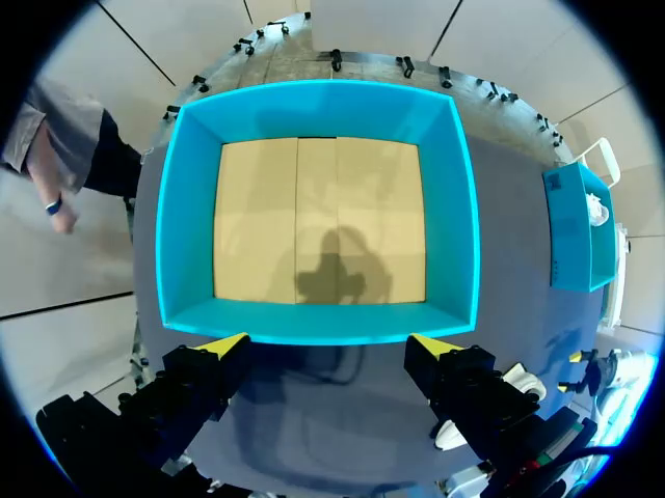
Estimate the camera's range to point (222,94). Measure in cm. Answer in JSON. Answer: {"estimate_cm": 20.5}
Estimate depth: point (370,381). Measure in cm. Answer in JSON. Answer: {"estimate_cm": 34.4}
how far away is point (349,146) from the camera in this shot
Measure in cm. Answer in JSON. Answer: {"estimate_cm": 33.7}
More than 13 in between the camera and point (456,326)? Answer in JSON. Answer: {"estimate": false}
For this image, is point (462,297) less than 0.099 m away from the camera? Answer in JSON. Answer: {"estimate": false}
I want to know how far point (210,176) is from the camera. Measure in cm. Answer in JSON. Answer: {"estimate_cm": 31.2}
